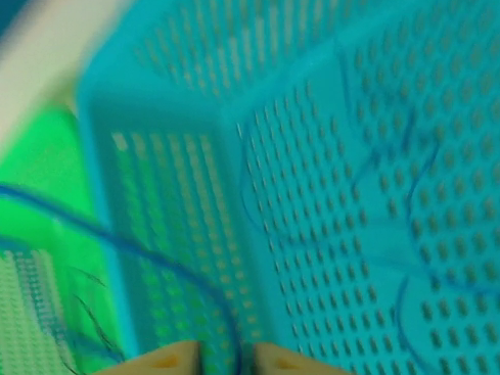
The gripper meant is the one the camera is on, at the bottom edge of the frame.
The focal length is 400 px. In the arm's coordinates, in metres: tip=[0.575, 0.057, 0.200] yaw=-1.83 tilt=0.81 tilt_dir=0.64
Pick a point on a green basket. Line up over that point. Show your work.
Green basket: pixel (24, 363)
Where the gripper would land: (420, 278)
Error right in the picture ≈ -0.376 m
Error up in the picture ≈ -0.123 m
Picture right, in the arm's axes = (cos(yaw), sin(yaw)) = (cos(-1.83), sin(-1.83)) = (-0.256, -0.967)
Picture up, in the arm's axes = (-sin(yaw), cos(yaw)) = (0.967, -0.256)
Move = error right × picture right + error up × picture up = -0.376 × (-0.256, -0.967) + (-0.123) × (0.967, -0.256) = (-0.023, 0.395) m
Target = tip + move = (0.575, 0.057) + (-0.023, 0.395) = (0.552, 0.452) m
Length of the move = √((-0.023)² + 0.395²) = 0.396 m
Lined up before moving (within 0.02 m)? 0.396 ≥ 0.02, so no
